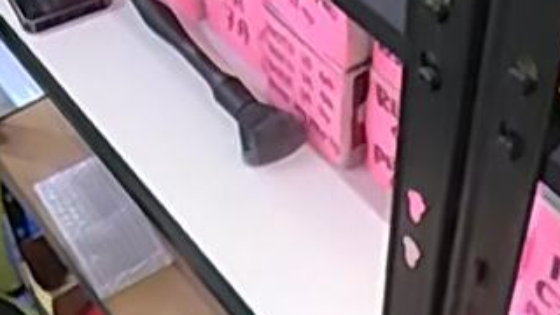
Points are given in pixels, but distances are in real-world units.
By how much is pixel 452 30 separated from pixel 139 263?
2.682ft

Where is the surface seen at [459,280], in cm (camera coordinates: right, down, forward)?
(7.1, 4.9, 43.6)

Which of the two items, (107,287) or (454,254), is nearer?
(454,254)

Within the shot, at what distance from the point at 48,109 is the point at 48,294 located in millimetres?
272

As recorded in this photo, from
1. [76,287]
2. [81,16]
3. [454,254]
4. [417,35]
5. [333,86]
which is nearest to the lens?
[417,35]

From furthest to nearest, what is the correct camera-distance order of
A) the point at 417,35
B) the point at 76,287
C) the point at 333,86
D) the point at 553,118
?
the point at 76,287
the point at 333,86
the point at 417,35
the point at 553,118

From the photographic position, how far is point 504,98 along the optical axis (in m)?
0.350

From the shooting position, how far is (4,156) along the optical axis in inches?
49.83

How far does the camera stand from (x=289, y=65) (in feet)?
2.463

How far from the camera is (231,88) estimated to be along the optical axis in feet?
2.633

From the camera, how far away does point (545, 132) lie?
0.341 metres

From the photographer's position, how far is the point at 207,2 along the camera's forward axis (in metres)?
0.842

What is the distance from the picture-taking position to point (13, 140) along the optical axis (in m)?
1.288

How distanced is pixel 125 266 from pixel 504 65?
2.758ft

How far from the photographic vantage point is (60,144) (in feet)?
4.238

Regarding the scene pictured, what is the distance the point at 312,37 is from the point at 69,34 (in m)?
0.255

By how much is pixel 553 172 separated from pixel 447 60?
0.167 ft

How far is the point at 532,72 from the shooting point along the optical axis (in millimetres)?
328

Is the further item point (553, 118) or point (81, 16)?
point (81, 16)

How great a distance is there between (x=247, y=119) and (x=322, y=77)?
0.239 ft

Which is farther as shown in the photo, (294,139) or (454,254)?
(294,139)

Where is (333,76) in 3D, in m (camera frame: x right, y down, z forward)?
(0.034, -0.053, 0.705)

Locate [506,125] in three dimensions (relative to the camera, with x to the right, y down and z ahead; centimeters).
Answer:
(7.3, -1.1, 35.7)
